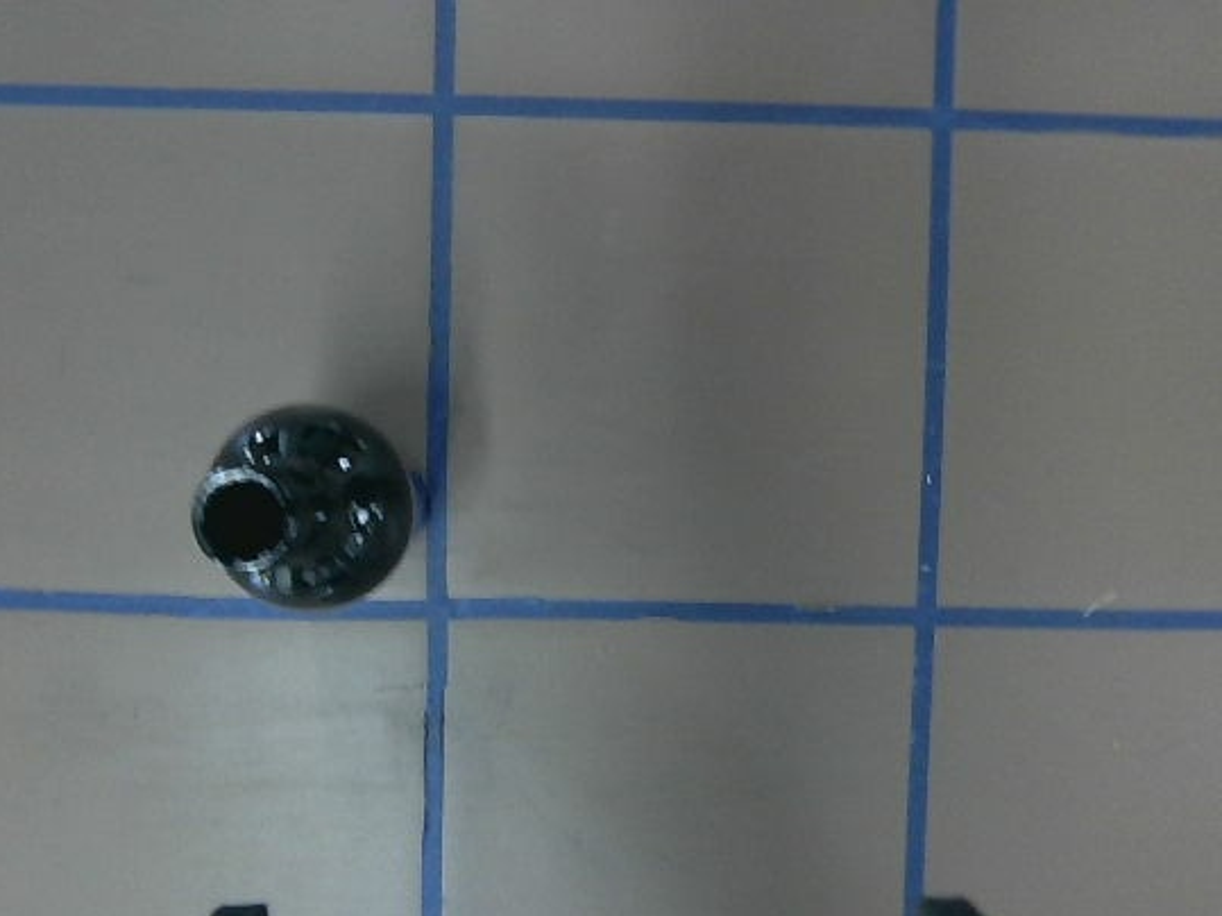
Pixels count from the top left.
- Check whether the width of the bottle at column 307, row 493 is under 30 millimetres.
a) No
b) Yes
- a) No
